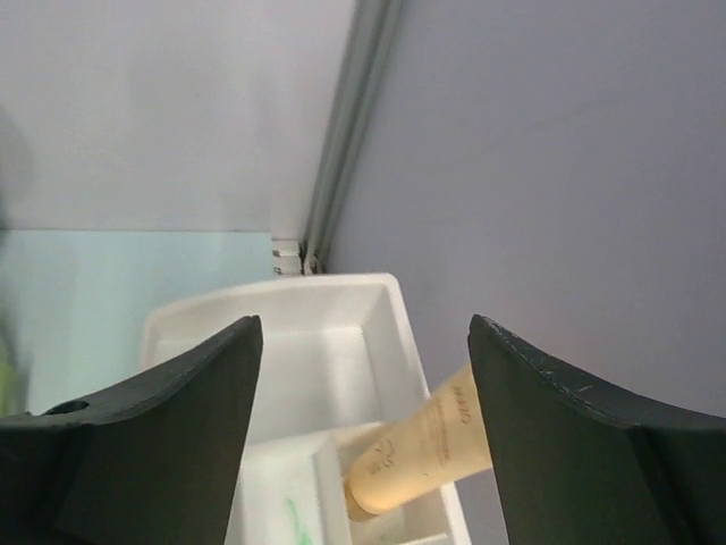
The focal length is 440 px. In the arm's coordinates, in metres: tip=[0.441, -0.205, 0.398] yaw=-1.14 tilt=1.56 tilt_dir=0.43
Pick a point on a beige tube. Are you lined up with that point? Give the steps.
Beige tube: at (435, 447)
Spot straight below the gripper: (300, 446)
Offset right in the image ≈ 0.054 m
Offset up in the image ≈ -0.016 m
Image right, in the arm's axes = (cos(yaw), sin(yaw)) = (cos(-1.14), sin(-1.14)) = (0.418, -0.909)
Image up, in the arm's axes = (-sin(yaw), cos(yaw)) = (0.909, 0.418)
Move = offset right × image right + offset up × image up = 0.054 × (0.418, -0.909) + (-0.016) × (0.909, 0.418) = (0.008, -0.056) m
Goal = tip + move = (0.441, -0.205) + (0.008, -0.056) = (0.449, -0.261) m
Distance to move = √(0.008² + (-0.056)²) = 0.057 m
Lined up (within 0.02 m)? 0.057 ≥ 0.02, so no
